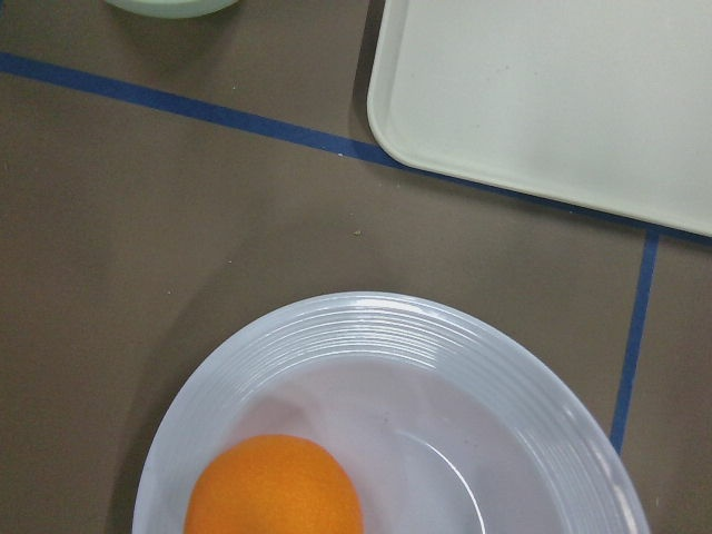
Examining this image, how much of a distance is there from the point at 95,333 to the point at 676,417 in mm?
379

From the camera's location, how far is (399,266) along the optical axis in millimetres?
317

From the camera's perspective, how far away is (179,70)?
292 mm

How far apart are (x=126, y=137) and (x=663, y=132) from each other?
0.34 m

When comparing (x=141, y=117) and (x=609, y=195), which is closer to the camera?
(x=141, y=117)

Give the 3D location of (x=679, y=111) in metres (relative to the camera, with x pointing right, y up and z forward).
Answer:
(0.220, 0.107, 0.350)

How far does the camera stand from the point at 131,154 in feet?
0.94

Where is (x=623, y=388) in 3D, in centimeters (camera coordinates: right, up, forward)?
(18.0, -8.1, 34.7)

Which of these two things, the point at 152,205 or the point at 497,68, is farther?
the point at 497,68

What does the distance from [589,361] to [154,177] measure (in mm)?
295

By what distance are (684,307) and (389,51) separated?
26.4 centimetres

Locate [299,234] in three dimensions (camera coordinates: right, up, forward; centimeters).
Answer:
(-3.3, 2.1, 30.6)

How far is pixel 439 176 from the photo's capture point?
32.1 cm

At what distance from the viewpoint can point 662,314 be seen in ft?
1.16

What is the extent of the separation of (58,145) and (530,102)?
280 millimetres

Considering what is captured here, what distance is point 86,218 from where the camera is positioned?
0.28 meters

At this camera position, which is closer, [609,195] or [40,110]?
[40,110]

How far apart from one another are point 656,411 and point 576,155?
18.3 centimetres

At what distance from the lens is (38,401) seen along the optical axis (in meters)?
0.28

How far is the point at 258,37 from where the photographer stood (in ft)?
0.98

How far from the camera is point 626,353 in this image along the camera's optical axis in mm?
347
